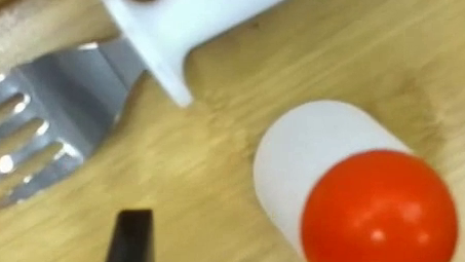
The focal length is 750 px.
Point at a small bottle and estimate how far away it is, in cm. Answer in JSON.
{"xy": [357, 203], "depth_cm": 13.0}
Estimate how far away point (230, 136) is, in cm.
18.8
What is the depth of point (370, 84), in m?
0.186
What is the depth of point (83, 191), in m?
0.189
